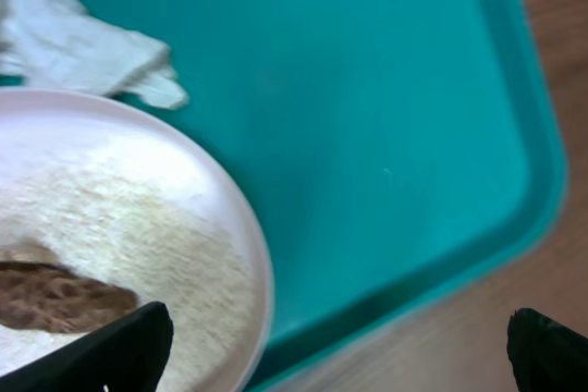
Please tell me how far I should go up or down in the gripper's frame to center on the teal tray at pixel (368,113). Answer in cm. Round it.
Move 3cm up.
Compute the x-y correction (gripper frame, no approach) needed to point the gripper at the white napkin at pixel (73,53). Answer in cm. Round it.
It's 11cm left and 6cm up.
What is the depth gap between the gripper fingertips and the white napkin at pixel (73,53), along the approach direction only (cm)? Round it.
I'd say 9cm.
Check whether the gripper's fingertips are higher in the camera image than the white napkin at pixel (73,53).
No.
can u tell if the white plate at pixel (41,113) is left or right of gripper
Left, judging by the image.
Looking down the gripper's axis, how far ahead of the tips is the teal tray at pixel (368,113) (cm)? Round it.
About 13cm, forward only.
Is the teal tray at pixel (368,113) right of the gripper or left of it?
Pretty sure it's right.
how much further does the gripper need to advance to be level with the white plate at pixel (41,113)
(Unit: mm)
I'd say 79mm.
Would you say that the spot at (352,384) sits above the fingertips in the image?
No.
